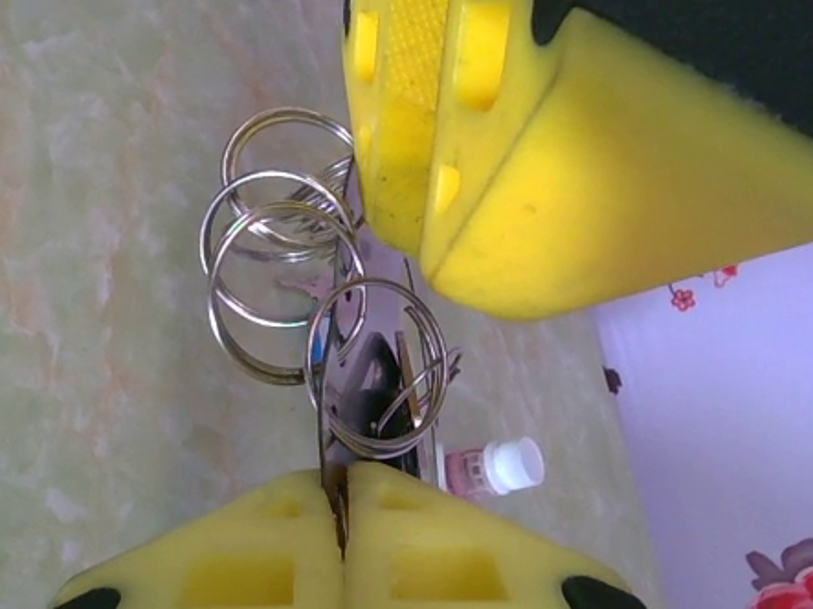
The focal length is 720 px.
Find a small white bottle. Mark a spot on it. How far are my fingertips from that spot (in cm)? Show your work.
Where the fingertips would meet: at (339, 504), depth: about 9.3 cm
Small white bottle: at (507, 466), depth: about 37.1 cm
Forward = object depth - fingertip depth = 37.1 - 9.3 = 27.8 cm
Right of the fingertips: about 9.3 cm
Down from the fingertips: about 9.0 cm
Straight-line distance = sqrt(forward^2 + right^2 + down^2) = sqrt(27.8^2 + 9.3^2 + 9.0^2) = 30.7 cm
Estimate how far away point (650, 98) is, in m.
0.053
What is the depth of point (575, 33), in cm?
5.0
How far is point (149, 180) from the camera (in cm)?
32.0
